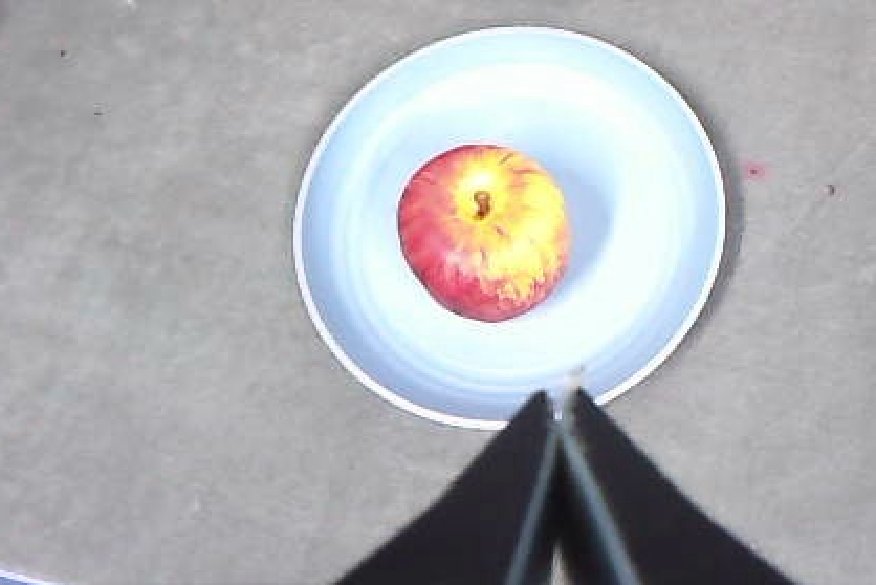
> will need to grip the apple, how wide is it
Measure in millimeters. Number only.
70
